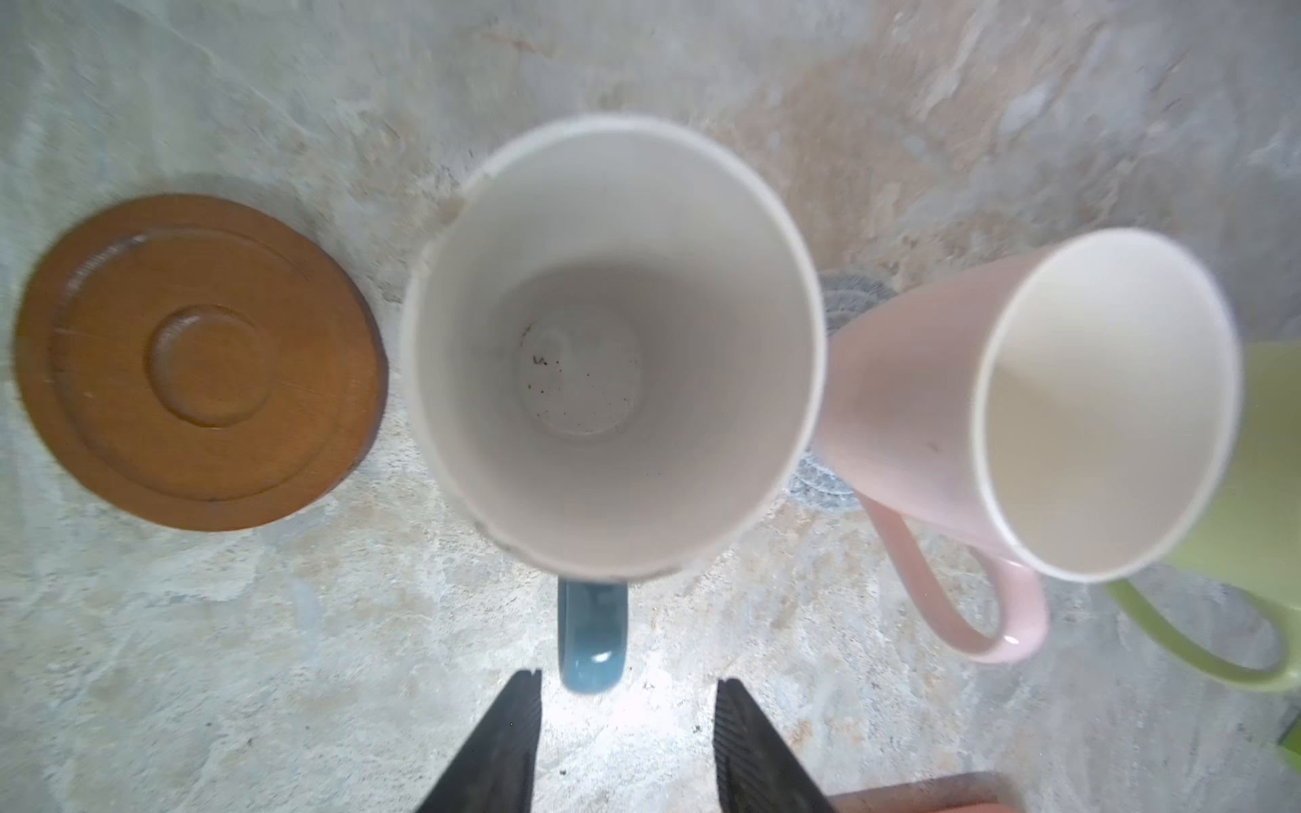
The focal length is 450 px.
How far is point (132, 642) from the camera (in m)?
0.171
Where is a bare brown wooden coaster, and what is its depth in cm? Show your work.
Position in the image: (200, 362)
Edge pixels: (118, 505), (280, 222)
Apparent span = √((280 - 118)² + (505 - 222)²) = 326 px
Actual span ≈ 10.9 cm
Depth = focal length · actual span / apparent span = 450 · 10.9 / 326 = 15.0 cm
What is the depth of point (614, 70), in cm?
18.7
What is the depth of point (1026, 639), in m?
0.128
